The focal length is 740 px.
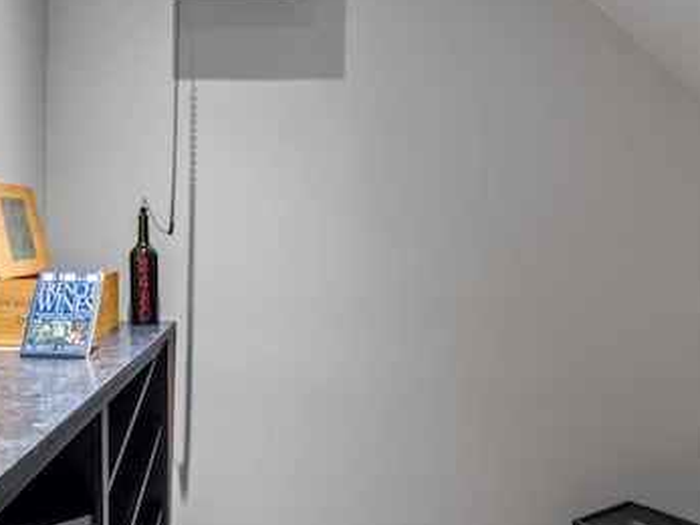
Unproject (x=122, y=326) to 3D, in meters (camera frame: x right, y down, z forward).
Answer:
(-0.72, 0.20, 2.28)

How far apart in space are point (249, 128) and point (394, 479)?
125 cm

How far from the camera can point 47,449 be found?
1145 millimetres

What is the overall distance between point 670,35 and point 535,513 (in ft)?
5.08

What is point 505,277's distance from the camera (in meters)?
2.50

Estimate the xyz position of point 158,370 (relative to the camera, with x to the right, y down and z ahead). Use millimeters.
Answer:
(-597, 334, 2265)

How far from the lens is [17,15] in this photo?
6.83 ft

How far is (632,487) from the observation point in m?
2.55

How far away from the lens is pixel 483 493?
2.52 meters

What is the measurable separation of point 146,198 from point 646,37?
167 cm

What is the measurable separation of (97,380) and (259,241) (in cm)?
98

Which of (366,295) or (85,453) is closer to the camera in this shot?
(85,453)

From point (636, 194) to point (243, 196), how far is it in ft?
4.18

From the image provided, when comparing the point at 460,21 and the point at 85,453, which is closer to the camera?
the point at 85,453

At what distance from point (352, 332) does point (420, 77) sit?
0.86m

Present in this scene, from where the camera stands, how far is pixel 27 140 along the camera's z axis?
2190 mm

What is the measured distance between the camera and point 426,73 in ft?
7.97

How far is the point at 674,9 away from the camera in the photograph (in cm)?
218

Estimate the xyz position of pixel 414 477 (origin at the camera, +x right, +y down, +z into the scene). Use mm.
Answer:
(200, 697, 2509)

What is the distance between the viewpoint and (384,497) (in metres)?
2.50

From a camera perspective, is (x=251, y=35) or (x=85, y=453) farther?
(x=251, y=35)
